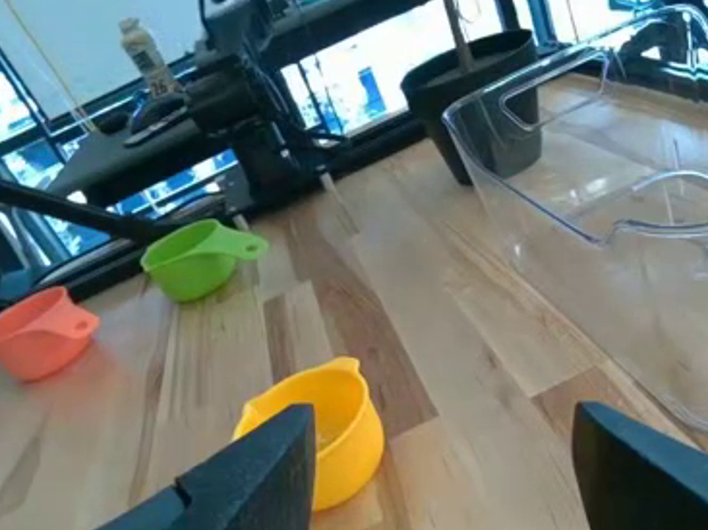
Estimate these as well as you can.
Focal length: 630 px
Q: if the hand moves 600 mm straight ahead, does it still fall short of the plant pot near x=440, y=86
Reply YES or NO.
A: NO.
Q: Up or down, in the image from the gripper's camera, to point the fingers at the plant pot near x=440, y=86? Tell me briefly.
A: Up, toward the plant pot near x=440, y=86.
